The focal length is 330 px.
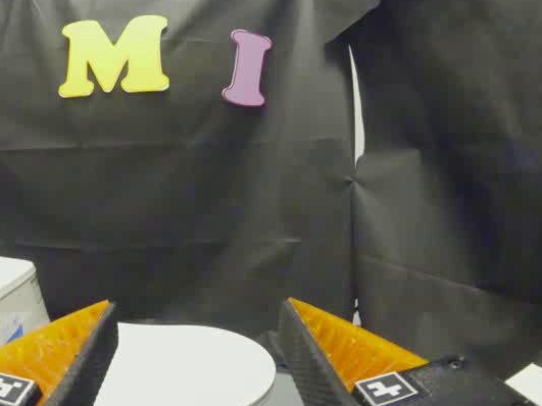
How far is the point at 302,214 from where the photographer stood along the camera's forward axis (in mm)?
1172

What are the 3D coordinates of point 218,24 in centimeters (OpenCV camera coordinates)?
(-15.2, -70.4, 97.0)

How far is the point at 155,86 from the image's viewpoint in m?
0.962

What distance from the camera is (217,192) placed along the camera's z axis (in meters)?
1.129

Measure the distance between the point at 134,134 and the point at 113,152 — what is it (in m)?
0.102

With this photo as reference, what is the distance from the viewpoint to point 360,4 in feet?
2.362

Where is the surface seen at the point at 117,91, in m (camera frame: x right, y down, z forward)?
(-0.492, -0.422, 0.937)

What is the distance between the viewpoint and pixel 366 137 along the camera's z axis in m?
1.001

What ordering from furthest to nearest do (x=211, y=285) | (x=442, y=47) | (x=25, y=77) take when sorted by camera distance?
(x=211, y=285)
(x=25, y=77)
(x=442, y=47)

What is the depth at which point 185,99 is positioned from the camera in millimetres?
1007

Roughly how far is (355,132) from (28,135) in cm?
113.7

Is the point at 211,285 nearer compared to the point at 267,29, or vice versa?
the point at 267,29

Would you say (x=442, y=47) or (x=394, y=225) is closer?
(x=442, y=47)

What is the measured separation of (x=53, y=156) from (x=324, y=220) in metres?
0.981

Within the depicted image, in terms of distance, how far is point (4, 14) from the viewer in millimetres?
705

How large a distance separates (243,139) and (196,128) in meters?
0.167

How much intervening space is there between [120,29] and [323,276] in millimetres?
1237

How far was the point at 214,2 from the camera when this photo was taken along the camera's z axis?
3.073 ft

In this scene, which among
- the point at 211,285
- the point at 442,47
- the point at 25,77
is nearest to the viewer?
the point at 442,47

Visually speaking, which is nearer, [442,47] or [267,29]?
[442,47]

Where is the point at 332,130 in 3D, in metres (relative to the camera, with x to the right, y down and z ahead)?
(0.215, -0.277, 1.083)

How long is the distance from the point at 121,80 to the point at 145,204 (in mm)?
496

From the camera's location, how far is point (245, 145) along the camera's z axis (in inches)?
43.88
